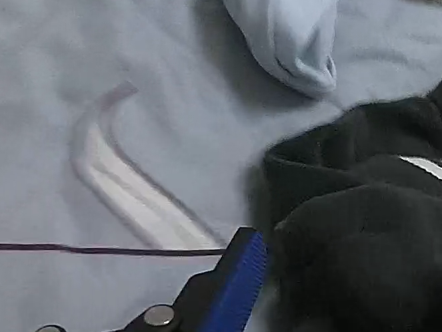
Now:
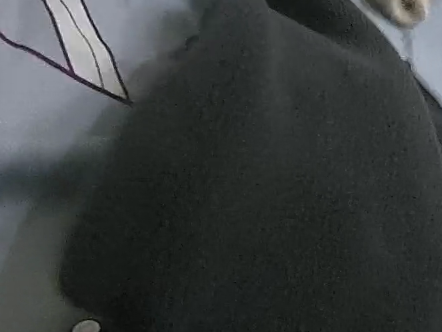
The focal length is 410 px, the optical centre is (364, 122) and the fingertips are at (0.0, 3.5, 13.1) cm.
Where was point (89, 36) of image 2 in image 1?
[149, 196]
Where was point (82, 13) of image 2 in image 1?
[129, 172]
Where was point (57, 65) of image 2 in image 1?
[139, 250]
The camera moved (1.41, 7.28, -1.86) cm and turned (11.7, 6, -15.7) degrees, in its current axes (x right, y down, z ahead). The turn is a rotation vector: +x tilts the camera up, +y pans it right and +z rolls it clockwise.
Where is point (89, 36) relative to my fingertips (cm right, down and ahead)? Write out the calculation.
Match in image 1: (149, 196)
Lens distortion: too large to triangulate
Estimated depth ≈ 15.6 cm
Right of the camera ≈ -12.8 cm
Down from the camera ≈ -4.0 cm
Offset = (right, down, depth) - fingertips = (-12.8, -4.0, 15.6) - (0.0, 3.5, 13.1) = (-12.8, -7.5, 2.5) cm
Would closing now pinch that exact spot? no
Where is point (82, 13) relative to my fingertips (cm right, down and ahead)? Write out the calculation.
Match in image 1: (129, 172)
Lens distortion: too large to triangulate
Estimated depth ≈ 15.8 cm
Right of the camera ≈ -13.6 cm
Down from the camera ≈ -5.2 cm
Offset = (right, down, depth) - fingertips = (-13.6, -5.2, 15.8) - (0.0, 3.5, 13.1) = (-13.6, -8.7, 2.7) cm
Would closing now pinch that exact spot? no
